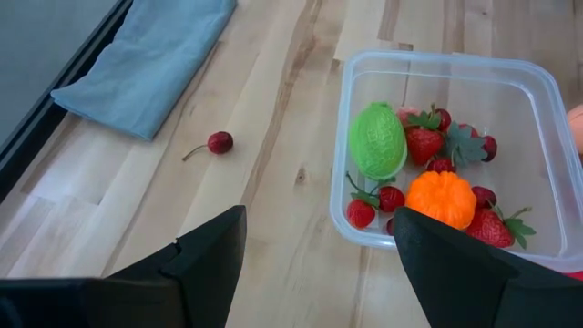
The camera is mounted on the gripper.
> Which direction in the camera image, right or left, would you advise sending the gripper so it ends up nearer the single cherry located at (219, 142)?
left
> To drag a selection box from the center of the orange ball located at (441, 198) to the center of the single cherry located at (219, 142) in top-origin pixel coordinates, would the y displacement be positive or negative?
negative
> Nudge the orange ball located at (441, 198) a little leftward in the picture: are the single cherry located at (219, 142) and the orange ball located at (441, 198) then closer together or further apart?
closer together
